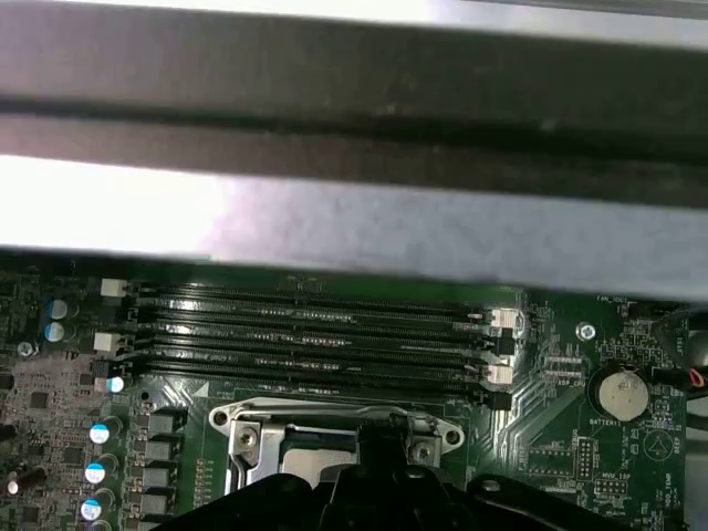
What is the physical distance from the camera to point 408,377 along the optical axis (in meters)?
0.178

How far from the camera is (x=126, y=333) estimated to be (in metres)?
0.170

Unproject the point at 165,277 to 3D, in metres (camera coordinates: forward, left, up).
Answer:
(0.181, 0.078, -0.002)

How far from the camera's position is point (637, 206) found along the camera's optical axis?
31 millimetres

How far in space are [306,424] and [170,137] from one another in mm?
159

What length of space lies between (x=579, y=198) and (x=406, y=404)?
15.8 centimetres

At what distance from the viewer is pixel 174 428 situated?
0.571 ft

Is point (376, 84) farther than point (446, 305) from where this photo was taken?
No

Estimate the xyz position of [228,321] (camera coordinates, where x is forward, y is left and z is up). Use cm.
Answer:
(18.0, 5.1, -2.0)

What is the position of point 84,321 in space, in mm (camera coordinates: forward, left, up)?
(181, 112, -21)

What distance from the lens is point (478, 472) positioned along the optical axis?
0.583 feet

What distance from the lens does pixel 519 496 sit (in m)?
0.100

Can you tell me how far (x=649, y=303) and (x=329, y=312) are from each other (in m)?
0.134

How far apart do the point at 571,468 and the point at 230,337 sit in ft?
0.491

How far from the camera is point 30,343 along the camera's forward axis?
18.0 centimetres

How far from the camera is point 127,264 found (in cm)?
18.1

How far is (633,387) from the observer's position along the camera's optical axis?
0.572 feet

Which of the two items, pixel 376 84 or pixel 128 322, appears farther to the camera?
pixel 128 322

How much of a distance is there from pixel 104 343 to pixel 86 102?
6.11 inches

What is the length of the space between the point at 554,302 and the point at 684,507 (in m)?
0.098

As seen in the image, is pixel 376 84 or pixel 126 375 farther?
pixel 126 375
